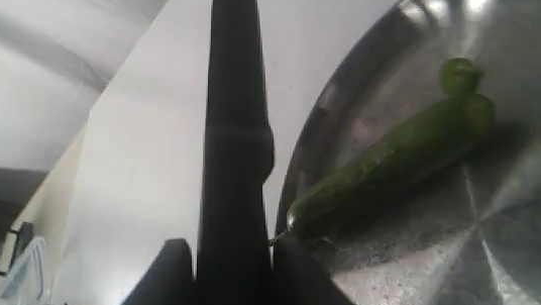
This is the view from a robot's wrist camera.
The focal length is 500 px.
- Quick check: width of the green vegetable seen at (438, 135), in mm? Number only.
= 29
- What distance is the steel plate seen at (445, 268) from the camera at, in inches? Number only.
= 9.1
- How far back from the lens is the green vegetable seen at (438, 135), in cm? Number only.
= 23.3
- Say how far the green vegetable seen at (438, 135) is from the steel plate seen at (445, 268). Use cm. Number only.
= 6.1
